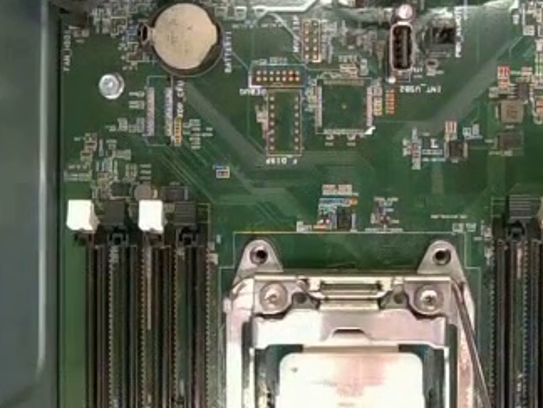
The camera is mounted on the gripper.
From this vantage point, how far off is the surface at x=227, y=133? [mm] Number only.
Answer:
207
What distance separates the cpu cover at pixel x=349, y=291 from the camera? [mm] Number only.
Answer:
198
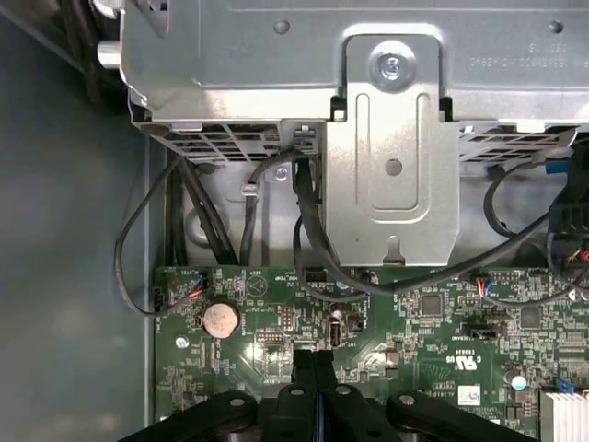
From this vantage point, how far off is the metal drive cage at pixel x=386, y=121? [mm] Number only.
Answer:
132
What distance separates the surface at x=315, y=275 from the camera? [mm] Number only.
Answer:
211
